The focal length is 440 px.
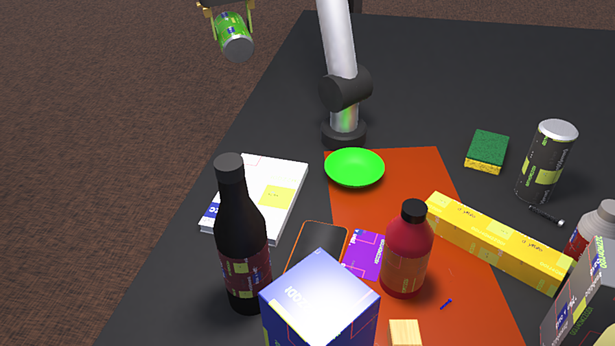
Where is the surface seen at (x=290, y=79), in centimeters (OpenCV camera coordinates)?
(-3.9, -22.0, 104.4)

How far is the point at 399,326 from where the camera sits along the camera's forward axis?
1.705 feet

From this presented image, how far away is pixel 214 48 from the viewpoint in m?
2.804

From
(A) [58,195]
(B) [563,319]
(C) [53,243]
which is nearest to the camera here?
(B) [563,319]

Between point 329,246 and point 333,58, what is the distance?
0.311m

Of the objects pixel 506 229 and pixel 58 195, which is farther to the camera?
pixel 58 195

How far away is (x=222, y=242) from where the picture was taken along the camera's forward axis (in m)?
0.485

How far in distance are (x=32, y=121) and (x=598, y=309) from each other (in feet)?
8.034

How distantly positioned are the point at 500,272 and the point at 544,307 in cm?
6.7

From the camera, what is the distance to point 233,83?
245.8 cm

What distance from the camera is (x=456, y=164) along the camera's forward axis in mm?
795

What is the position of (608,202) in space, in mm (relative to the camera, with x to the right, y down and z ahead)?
(377, 37, 556)

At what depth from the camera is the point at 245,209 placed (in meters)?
0.472

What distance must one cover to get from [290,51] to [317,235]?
0.642m

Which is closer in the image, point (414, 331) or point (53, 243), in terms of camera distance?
point (414, 331)

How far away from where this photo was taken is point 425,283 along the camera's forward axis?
1.983ft

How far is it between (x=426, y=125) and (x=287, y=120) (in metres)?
0.280

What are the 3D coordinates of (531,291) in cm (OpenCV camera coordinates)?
(29.8, 15.8, 59.2)

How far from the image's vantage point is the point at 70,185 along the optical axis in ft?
6.011

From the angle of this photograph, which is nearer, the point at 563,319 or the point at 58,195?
the point at 563,319

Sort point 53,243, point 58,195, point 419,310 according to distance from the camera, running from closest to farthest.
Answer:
point 419,310
point 53,243
point 58,195

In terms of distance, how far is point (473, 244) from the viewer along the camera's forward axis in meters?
0.629

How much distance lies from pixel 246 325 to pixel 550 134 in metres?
0.496
